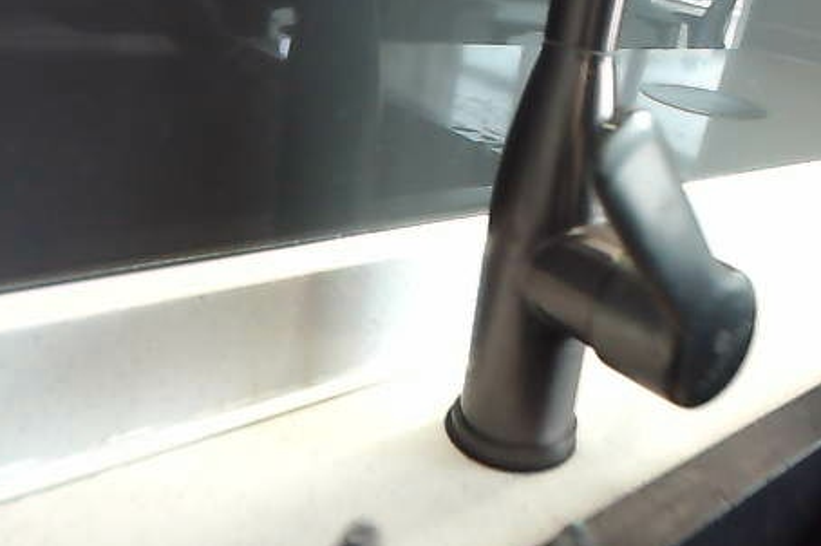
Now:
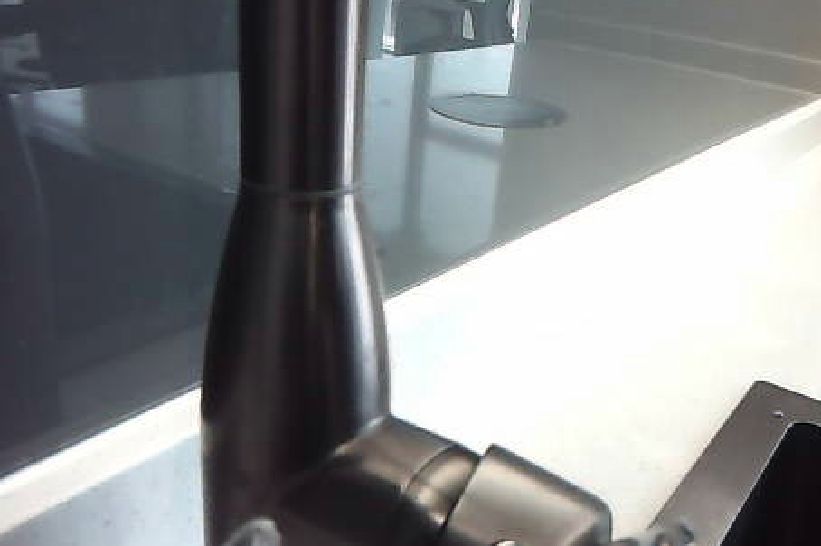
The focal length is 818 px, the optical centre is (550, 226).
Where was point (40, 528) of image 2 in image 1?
[370, 272]
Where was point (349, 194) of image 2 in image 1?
[610, 56]
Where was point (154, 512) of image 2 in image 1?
[432, 290]
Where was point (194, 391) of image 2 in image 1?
[463, 222]
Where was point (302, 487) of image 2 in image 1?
[552, 248]
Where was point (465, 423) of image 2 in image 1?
hidden
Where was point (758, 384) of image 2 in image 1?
out of view
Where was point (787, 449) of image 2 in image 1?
out of view
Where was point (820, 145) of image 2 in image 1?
out of view
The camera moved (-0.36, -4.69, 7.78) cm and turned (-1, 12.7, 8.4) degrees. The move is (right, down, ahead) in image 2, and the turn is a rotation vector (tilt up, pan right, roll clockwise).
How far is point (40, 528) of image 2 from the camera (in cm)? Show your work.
Match in image 1: (370, 272)
Lens distortion: small
With the camera's turn undone = (370, 272) rotated by (1, -12.7, -8.4) degrees = (176, 302)
Shift in y = 302 − 528 = -226 px
Pixels from centre = 302 − 226 = 76 px
Depth = (focal length × move down − pixels from centre × move ahead) / shift = (818 × (-4.69) − 76 × 7.78) / (-226) = (-3836.42 − 591.28) / (-226) = -4427.7 / (-226) = 19.6 cm
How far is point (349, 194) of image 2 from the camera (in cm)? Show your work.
Match in image 1: (610, 56)
Lens distortion: small
With the camera's turn undone = (610, 56) rotated by (1, -12.7, -8.4) degrees = (401, 45)
Shift in y = 45 − 194 = -149 px
Pixels from centre = 45 − 226 = -181 px
Depth = (focal length × move down − pixels from centre × move ahead) / shift = (818 × (-4.69) − (-181) × 7.78) / (-149) = (-3836.42 − (-1408.18)) / (-149) = -2428.24 / (-149) = 16.3 cm
